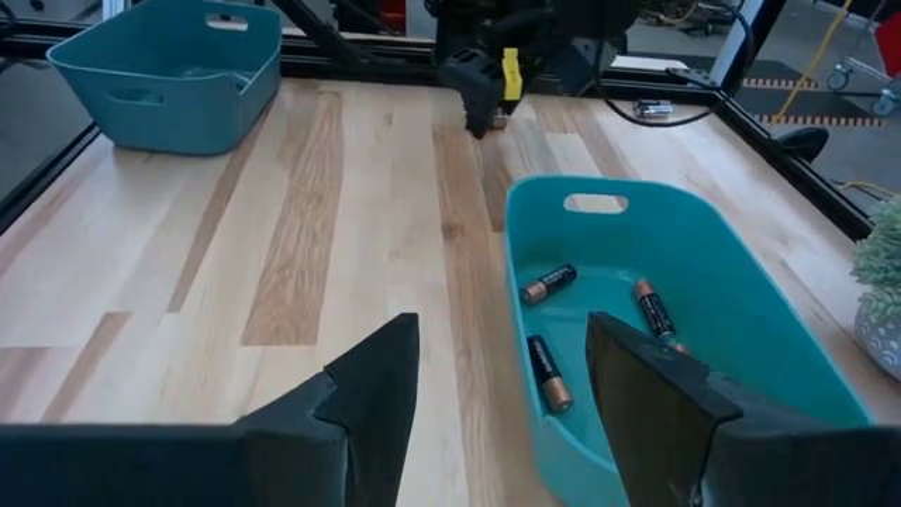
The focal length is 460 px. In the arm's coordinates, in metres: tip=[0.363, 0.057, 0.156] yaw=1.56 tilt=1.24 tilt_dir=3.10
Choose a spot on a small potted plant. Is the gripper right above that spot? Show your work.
Small potted plant: pixel (877, 251)
Going straight down, the gripper lands: below the image
Offset right in the image ≈ 0.282 m
Offset up in the image ≈ 0.166 m
Image right, in the arm's axes = (cos(yaw), sin(yaw)) = (cos(1.56), sin(1.56)) = (0.011, 1.000)
Image up, in the arm's axes = (-sin(yaw), cos(yaw)) = (-1.000, 0.011)
Move = offset right · image right + offset up · image up = 0.282 · (0.011, 1.000) + 0.166 · (-1.000, 0.011) = (-0.163, 0.284) m
Goal = tip + move = (0.363, 0.057) + (-0.163, 0.284) = (0.200, 0.341) m
Distance to move = √((-0.163)² + 0.284²) = 0.327 m
Lined up (within 0.02 m)? 0.327 ≥ 0.02, so no
